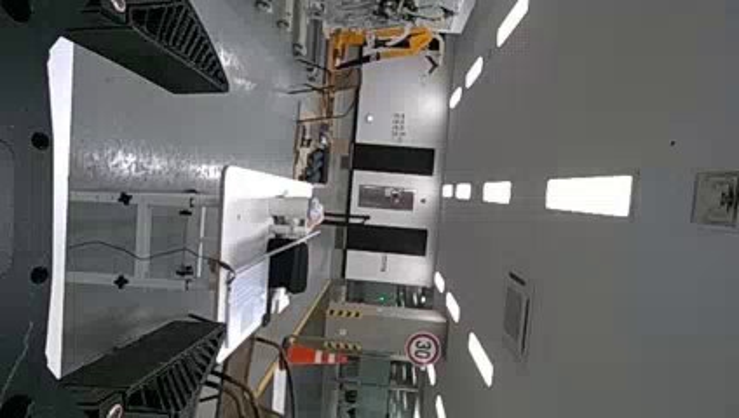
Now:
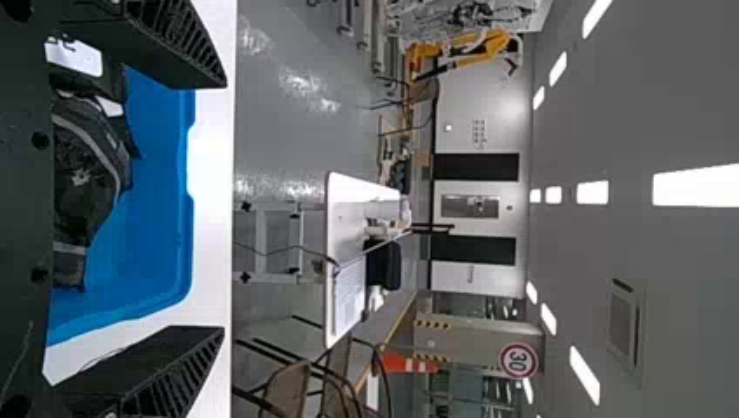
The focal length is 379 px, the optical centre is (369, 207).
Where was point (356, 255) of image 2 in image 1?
[257, 256]
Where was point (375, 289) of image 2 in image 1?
[279, 291]
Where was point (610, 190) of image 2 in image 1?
[512, 191]
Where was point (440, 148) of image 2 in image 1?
[360, 138]
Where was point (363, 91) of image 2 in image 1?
[282, 73]
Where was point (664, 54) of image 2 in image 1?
[563, 71]
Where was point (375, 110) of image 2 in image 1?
[294, 95]
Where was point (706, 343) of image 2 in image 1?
[579, 332]
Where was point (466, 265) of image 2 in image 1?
[380, 255]
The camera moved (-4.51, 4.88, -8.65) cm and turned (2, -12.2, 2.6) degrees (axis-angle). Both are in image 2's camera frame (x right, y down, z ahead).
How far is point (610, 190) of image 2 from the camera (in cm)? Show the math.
In image 1: (512, 191)
Lens distortion: small
With the camera's turn undone = (512, 191) rotated by (-2, 12.2, -2.6) degrees = (613, 194)
Shift in y = 194 − 190 = 4 px, too small to triangulate
Estimated depth ≈ 435.7 cm
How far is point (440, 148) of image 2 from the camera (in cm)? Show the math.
In image 1: (360, 138)
Lens distortion: small
With the camera's turn undone = (360, 138) rotated by (-2, 12.2, -2.6) degrees = (438, 149)
Shift in x = 438 − 440 = -2 px, too small to triangulate
Estimated depth ≈ 880.8 cm
